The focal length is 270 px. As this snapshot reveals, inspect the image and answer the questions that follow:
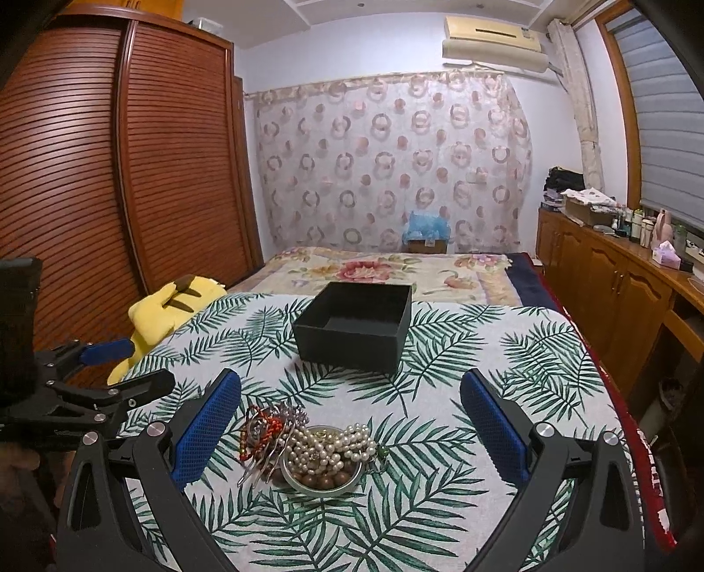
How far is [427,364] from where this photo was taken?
1.028 feet

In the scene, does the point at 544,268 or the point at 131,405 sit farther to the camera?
the point at 544,268

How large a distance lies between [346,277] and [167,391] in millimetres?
1178

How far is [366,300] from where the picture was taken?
41.0 cm

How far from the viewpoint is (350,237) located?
226.7cm

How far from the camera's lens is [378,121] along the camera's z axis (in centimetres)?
179.4

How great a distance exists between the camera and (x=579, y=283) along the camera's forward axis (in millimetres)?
1214

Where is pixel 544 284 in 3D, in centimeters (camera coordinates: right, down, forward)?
(89.5, -5.7, 102.1)

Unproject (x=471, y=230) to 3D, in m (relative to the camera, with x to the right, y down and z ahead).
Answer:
(0.973, -0.534, 1.984)

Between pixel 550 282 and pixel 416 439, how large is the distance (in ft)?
6.625

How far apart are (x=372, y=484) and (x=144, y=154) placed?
1.150m

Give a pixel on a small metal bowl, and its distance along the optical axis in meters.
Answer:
(348, 484), 0.178 meters

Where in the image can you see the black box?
[356,326]

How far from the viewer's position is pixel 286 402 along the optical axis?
0.279 metres

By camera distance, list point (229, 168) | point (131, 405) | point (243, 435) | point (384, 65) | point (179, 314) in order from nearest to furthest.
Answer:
1. point (131, 405)
2. point (243, 435)
3. point (179, 314)
4. point (229, 168)
5. point (384, 65)

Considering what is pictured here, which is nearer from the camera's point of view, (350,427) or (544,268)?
(350,427)

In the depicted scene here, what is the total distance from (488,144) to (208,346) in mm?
2192

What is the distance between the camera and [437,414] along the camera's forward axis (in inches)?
9.62

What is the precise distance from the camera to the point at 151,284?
2.666 ft
